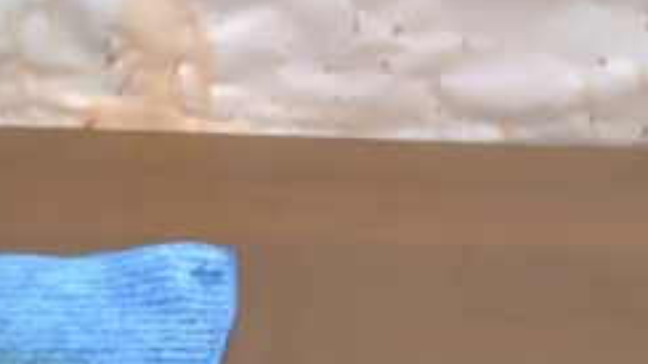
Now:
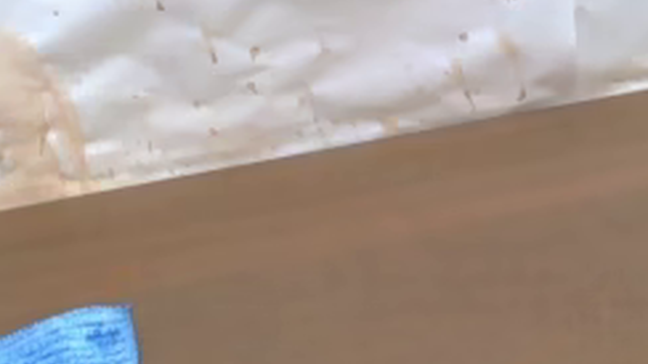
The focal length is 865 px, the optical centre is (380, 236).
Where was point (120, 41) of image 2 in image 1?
out of view
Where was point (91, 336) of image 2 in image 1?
[196, 271]
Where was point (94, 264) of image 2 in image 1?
[202, 202]
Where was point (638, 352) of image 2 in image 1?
out of view
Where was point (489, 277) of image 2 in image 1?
[589, 305]
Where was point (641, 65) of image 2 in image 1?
out of view
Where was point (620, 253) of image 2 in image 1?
out of view
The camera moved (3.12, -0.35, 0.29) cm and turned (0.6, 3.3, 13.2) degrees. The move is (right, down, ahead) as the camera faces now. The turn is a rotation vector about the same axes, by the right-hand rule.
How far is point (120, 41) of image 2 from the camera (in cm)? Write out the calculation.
Match in image 1: out of view, so can't triangulate
Depth ~ 57.3 cm
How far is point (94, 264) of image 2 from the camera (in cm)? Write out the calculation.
Match in image 1: (202, 202)
Lens distortion: small
Without the rotation = (202, 202) rotated by (-0.6, -3.3, -13.2) degrees = (148, 258)
Parallax in x = 148 - 94 = 54 px
Pixels from centre = 148 - 380 = -232 px
Depth = (focal length * move right - pixels from centre * move ahead) / parallax = (865 * 3.12 - (-232) * 0.29) / 54 = (2698.8 - (-67.28)) / 54 = 2766.08 / 54 = 51.2 cm
